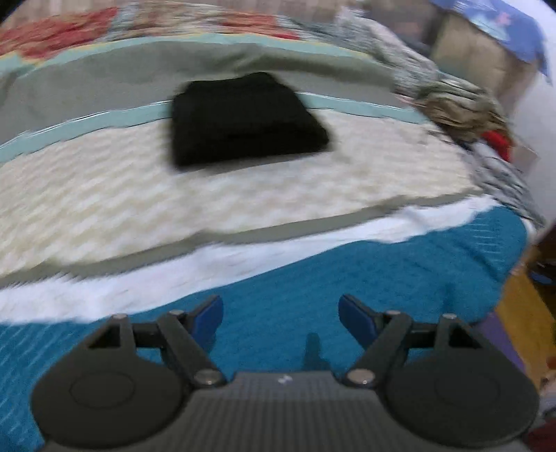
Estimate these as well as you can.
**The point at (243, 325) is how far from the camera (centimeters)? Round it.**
About 20 centimeters.

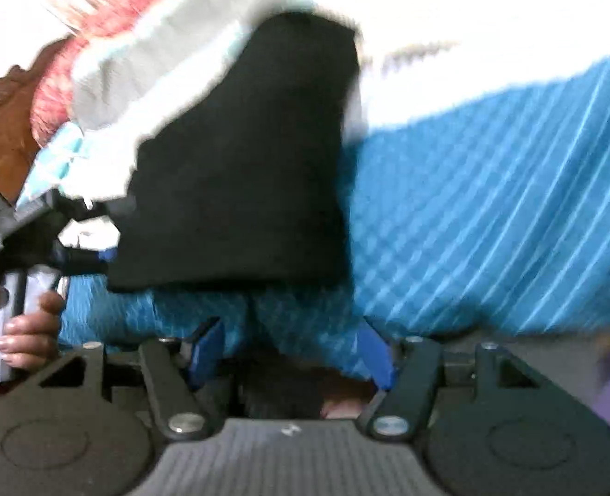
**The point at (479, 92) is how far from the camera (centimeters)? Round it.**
About 18 centimeters.

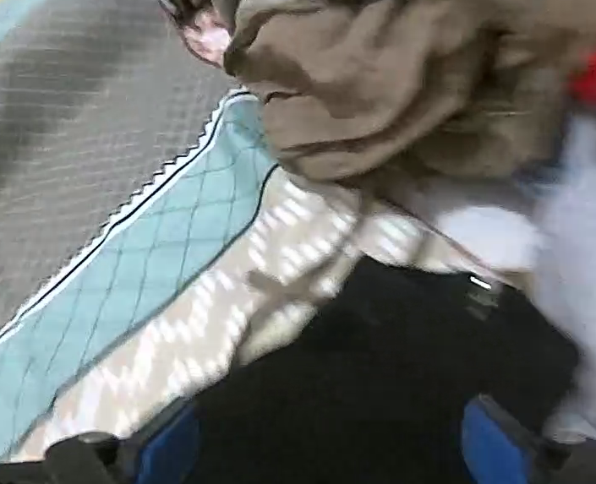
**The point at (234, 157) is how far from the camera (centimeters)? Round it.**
About 35 centimeters.

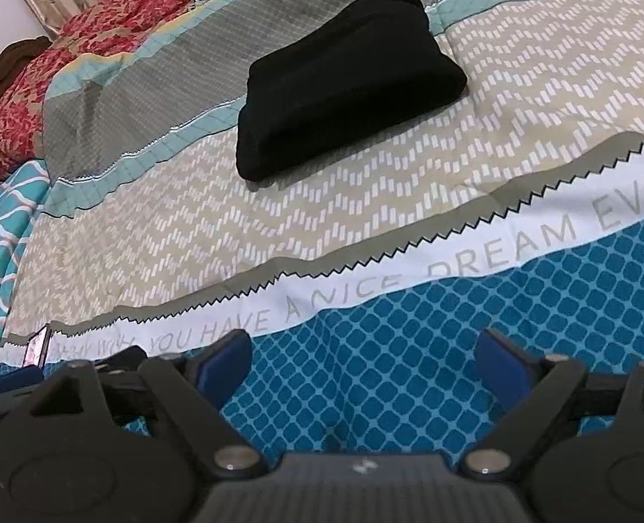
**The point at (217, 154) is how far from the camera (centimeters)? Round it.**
About 51 centimeters.

